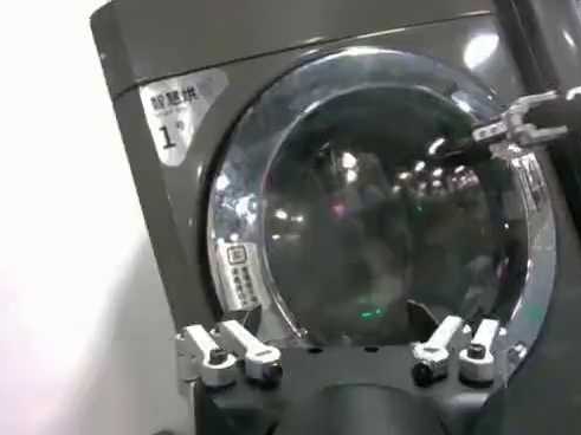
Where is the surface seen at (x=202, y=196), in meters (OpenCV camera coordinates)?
(-0.121, -0.029, 0.556)

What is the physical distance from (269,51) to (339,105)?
136 mm

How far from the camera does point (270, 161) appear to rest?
0.569 m

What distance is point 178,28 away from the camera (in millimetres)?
585

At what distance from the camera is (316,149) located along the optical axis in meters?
0.610

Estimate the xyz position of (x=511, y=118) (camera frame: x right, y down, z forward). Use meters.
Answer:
(0.195, -0.087, 0.330)

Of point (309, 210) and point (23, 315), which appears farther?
point (23, 315)

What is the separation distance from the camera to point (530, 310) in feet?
1.916

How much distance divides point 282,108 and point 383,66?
16.9cm

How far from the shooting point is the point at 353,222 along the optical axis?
0.617 m

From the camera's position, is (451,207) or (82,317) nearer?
(451,207)

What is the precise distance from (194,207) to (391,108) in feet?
1.087

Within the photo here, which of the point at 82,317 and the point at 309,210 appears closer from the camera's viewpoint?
the point at 309,210

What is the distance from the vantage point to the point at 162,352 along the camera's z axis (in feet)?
4.633

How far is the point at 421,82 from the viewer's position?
0.582 metres

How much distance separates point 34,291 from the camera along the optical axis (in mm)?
1393

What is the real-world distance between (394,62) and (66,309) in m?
1.352

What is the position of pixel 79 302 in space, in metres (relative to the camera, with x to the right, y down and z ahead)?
(-0.730, 0.295, 1.404)

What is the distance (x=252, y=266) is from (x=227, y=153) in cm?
16.3

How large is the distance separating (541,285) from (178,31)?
683 mm

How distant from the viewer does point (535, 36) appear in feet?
2.515
